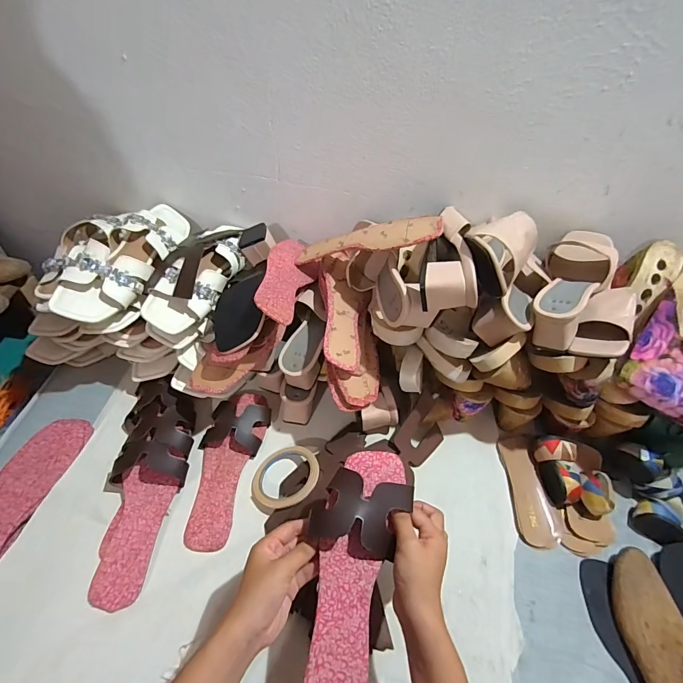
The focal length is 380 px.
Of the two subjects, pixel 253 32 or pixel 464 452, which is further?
pixel 464 452

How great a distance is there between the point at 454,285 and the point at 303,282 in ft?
0.827

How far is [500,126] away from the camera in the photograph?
1.757ft

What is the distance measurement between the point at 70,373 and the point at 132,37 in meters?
0.515

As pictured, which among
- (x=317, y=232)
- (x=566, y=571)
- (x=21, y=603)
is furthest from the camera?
(x=317, y=232)

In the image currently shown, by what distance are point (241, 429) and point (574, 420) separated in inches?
20.84

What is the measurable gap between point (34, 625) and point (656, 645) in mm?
736

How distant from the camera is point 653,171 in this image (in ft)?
1.826

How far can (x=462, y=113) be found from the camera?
530 millimetres

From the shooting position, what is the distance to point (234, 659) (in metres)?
0.330

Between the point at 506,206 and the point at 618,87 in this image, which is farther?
the point at 506,206

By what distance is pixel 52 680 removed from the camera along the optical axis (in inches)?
16.27

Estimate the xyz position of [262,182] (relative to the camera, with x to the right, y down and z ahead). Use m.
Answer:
(-0.133, -0.265, 0.645)

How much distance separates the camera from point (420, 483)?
0.593m

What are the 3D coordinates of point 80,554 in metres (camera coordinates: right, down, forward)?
(-0.336, 0.274, 0.489)

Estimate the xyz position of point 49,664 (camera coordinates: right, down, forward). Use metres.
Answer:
(-0.323, 0.357, 0.420)

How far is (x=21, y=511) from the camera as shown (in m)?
0.502

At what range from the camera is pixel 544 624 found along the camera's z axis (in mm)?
497

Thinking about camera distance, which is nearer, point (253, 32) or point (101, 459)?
point (253, 32)

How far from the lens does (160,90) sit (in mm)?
556

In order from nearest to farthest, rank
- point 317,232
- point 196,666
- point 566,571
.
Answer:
point 196,666 → point 566,571 → point 317,232

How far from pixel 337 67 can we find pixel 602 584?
786mm

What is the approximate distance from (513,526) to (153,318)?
1.999ft
